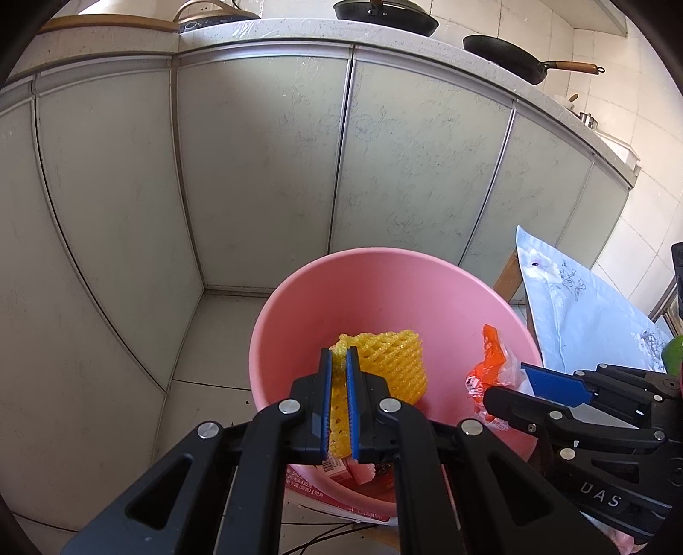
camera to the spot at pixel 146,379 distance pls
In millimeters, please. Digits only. 419
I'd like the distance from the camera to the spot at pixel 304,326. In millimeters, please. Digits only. 222
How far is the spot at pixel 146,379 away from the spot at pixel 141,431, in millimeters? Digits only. 114
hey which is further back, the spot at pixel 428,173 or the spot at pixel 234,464 spot at pixel 428,173
